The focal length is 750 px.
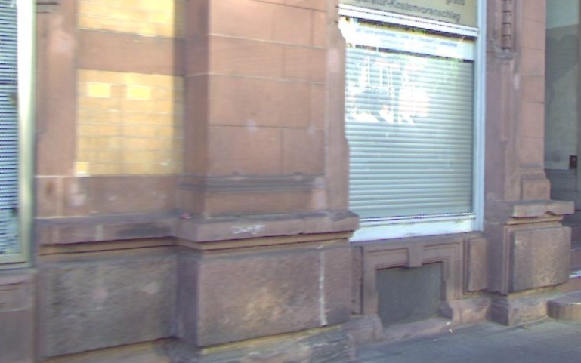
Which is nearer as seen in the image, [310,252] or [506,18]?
[310,252]

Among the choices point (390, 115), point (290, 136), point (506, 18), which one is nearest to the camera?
point (290, 136)

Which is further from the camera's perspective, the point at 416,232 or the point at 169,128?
the point at 416,232

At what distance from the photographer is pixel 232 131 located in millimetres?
4605

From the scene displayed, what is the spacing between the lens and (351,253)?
215 inches

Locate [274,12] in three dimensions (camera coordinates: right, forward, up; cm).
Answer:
(-10, 477, 104)

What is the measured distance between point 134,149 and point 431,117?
2719 millimetres

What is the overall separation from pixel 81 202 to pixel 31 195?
29cm

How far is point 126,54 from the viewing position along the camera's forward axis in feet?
14.7

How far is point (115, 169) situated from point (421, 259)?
265 cm

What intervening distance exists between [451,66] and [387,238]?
5.26ft

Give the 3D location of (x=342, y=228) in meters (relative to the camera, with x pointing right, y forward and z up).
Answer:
(0.36, 5.14, -0.31)

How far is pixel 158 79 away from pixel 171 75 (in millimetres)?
94

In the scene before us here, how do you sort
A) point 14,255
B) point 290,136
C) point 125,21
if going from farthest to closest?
point 290,136 → point 125,21 → point 14,255

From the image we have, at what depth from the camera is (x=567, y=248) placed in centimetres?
682

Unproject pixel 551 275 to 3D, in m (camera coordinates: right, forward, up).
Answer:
(2.28, 6.62, -0.79)

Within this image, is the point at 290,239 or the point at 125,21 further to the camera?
the point at 290,239

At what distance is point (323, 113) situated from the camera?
5.08 meters

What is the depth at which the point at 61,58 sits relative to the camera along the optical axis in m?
4.24

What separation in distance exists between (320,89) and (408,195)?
1.43m

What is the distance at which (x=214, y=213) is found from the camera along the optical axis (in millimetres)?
4551

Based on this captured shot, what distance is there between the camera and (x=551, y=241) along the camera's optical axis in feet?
21.7

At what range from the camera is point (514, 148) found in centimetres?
640
